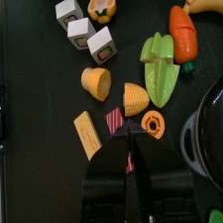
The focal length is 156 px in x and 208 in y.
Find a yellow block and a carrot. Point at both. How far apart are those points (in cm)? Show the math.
Yellow block: pixel (88, 135), depth ≈ 25.4 cm
Carrot: pixel (181, 32), depth ≈ 22.0 cm
Offset in the image plane ≈ 18.0 cm
Depth offset = 25.4 − 22.0 = 3.4 cm
Distance = √(offset in the image plane² + depth offset²) = √(18.0² + 3.4²) = 18.3 cm
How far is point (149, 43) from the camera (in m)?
0.228
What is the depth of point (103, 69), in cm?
24.4
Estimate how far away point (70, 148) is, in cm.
27.2
